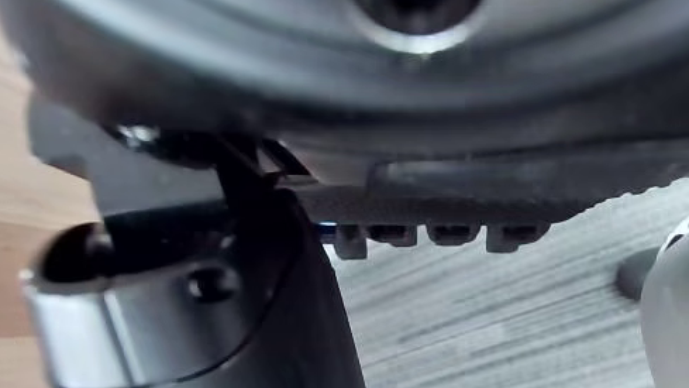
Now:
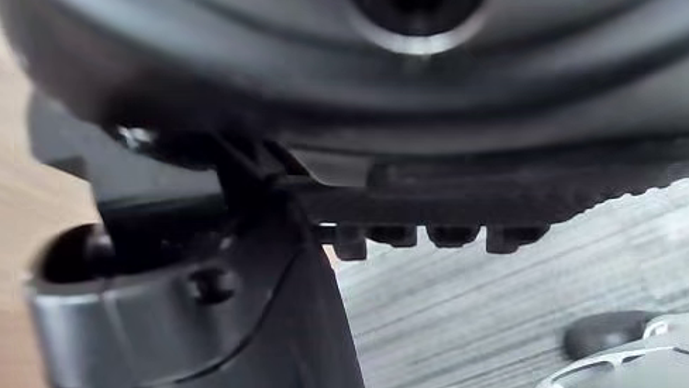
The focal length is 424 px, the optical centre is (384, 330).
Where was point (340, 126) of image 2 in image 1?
on the gripper
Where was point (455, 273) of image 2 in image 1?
hidden
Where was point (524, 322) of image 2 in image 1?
[577, 256]
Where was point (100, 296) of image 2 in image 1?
on the gripper
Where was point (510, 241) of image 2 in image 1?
on the gripper
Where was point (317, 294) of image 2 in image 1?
on the gripper
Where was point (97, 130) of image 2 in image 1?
on the gripper
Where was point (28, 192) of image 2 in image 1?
hidden
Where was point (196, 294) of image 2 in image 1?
on the gripper
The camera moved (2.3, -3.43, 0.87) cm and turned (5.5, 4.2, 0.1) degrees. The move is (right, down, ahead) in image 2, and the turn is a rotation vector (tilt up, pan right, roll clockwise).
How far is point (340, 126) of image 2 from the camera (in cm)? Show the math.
Same point in image 1: it moves with the camera, so can't triangulate
Estimated depth ~ 4.9 cm
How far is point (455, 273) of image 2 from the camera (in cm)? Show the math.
Same point in image 1: hidden, so can't triangulate
Estimated depth ~ 64.9 cm
